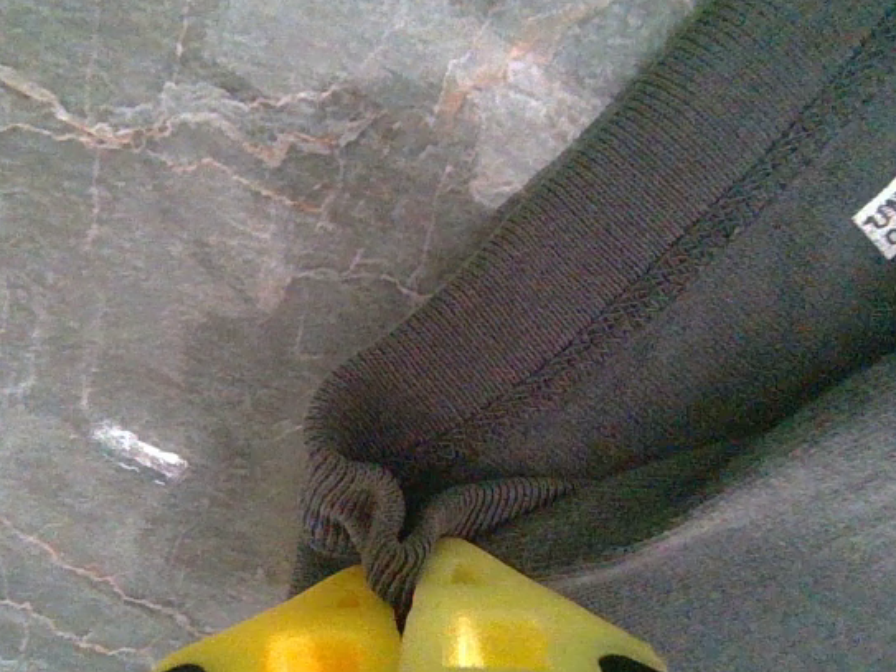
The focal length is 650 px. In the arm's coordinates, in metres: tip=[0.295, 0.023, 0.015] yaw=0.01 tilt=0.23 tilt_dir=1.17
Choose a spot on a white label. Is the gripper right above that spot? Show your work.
White label: at (891, 220)
Going straight down, the gripper lands at: (400, 569)
Gap right in the picture ≈ 0.065 m
Gap up in the picture ≈ 0.049 m
Picture right, in the arm's axes = (cos(yaw), sin(yaw)) = (cos(0.01), sin(0.01)) = (1.000, 0.010)
Picture up, in the arm's axes = (-sin(yaw), cos(yaw)) = (-0.010, 1.000)
Move = gap right × picture right + gap up × picture up = 0.065 × (1.000, 0.010) + 0.049 × (-0.010, 1.000) = (0.065, 0.050) m
Target = tip + move = (0.295, 0.023) + (0.065, 0.050) = (0.360, 0.073) m
Length of the move = √(0.065² + 0.050²) = 0.082 m
Lined up (within 0.02 m)? 0.082 ≥ 0.02, so no
